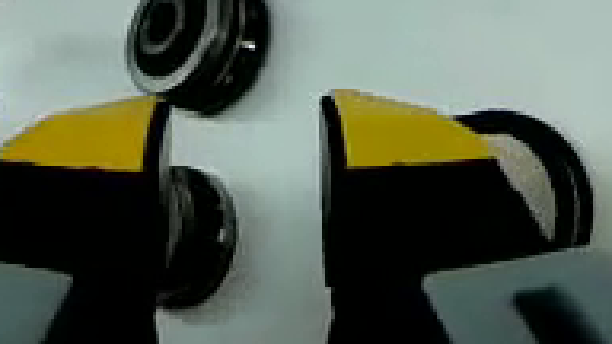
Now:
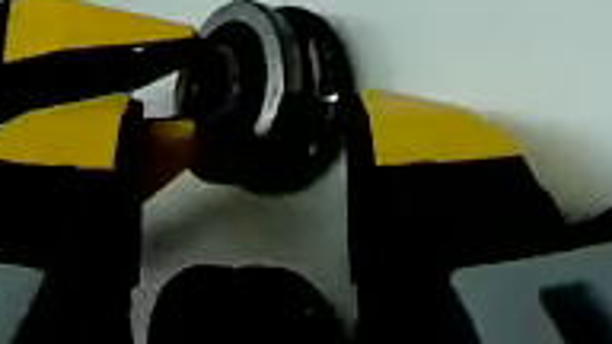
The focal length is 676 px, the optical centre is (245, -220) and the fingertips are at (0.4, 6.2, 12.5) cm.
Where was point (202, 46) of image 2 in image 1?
out of view
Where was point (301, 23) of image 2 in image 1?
out of view
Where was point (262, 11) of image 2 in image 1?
out of view
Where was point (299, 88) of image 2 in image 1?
[226, 34]
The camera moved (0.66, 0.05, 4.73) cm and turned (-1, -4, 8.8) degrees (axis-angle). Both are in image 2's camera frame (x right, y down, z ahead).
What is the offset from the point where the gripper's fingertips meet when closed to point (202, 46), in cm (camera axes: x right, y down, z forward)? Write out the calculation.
In image 1: out of view, so can't triangulate
Estimated depth ~ 14.1 cm
Right of the camera ~ -0.9 cm
Down from the camera ~ 5.9 cm
From the fingertips = (right, down, depth) - fingertips = (-0.9, 5.9, 14.1) - (0.4, 6.2, 12.5) = (-1.3, -0.3, 1.6) cm
Between the fingers? no
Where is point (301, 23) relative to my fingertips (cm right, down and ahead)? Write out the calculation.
In image 1: out of view, so can't triangulate
Estimated depth ~ 13.5 cm
Right of the camera ~ 1.2 cm
Down from the camera ~ 5.1 cm
From the fingertips = (right, down, depth) - fingertips = (1.2, 5.1, 13.5) - (0.4, 6.2, 12.5) = (0.8, -1.1, 1.0) cm
Between the fingers? maybe
